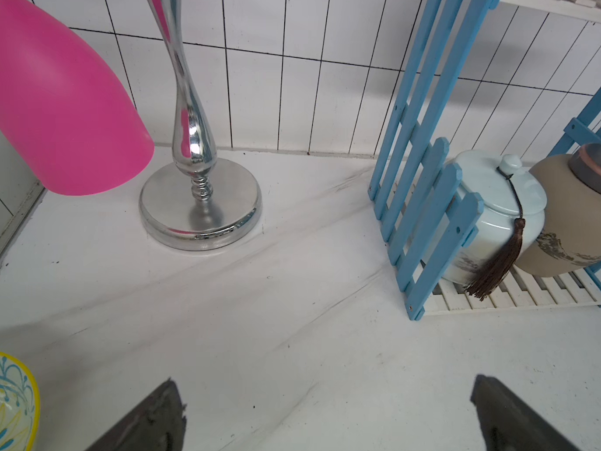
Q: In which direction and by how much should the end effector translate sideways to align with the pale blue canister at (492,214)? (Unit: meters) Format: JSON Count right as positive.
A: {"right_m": 0.163}
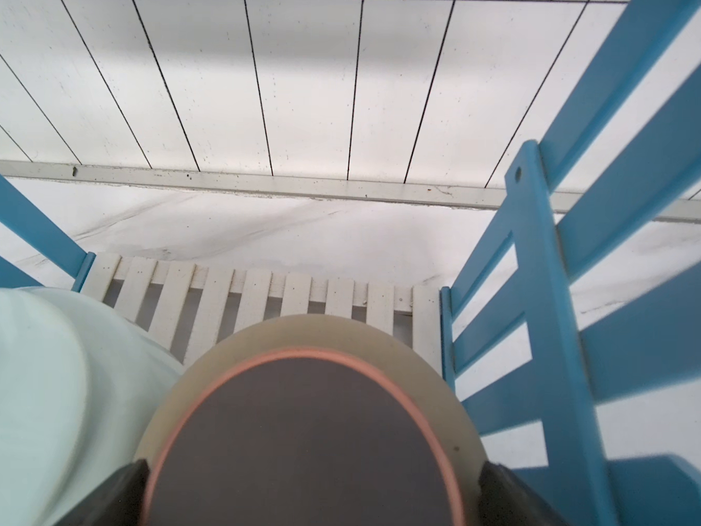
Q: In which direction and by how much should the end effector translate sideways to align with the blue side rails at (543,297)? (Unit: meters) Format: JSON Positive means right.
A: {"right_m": 0.083}
